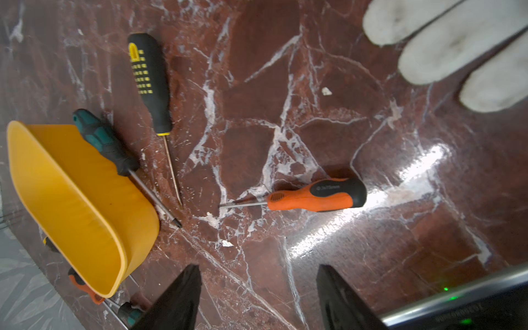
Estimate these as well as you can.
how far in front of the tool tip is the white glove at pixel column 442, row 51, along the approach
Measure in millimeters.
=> 71 mm
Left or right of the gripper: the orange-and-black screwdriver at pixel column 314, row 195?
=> right
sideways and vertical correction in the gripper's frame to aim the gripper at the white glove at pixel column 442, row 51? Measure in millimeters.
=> right: 114 mm, then up: 95 mm
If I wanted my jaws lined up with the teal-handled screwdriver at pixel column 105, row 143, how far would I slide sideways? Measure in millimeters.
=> left: 202 mm
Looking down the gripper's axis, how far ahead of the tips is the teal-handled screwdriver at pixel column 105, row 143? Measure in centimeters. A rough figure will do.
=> 17 cm
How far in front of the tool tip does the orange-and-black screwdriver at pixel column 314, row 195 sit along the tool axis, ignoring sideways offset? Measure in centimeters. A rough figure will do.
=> 7 cm
